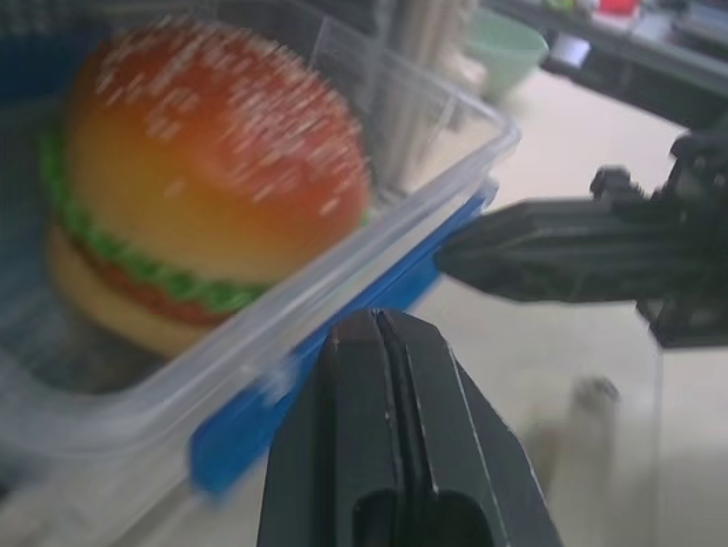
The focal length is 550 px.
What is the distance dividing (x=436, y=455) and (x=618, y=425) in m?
0.21

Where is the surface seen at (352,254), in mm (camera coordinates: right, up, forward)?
(-3, 5, 149)

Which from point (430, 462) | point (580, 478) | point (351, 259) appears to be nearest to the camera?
point (430, 462)

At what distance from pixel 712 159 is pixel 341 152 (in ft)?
0.36

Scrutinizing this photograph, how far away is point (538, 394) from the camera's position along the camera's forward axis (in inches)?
9.24

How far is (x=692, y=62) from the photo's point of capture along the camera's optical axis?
3.097 ft

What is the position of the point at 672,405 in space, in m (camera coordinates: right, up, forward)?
(0.142, -0.061, 0.252)

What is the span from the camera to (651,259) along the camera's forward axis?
0.533 feet

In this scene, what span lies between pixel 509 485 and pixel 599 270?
11.7cm

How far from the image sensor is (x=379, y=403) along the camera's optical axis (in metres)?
0.07

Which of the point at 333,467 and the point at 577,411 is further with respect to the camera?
the point at 577,411

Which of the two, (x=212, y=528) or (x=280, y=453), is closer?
(x=280, y=453)

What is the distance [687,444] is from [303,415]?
230 millimetres

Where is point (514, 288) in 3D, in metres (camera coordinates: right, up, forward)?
(0.048, -0.005, 0.176)

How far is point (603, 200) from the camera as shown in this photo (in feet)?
0.58

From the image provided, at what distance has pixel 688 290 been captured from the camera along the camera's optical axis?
0.16 m

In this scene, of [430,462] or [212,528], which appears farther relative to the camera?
[212,528]

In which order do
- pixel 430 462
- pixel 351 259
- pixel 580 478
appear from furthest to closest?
pixel 580 478
pixel 351 259
pixel 430 462

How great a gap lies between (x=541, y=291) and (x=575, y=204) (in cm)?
3.0

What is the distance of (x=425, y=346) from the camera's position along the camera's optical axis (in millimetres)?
79

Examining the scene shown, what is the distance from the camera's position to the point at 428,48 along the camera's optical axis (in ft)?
0.86

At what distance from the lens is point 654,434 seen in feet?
0.77
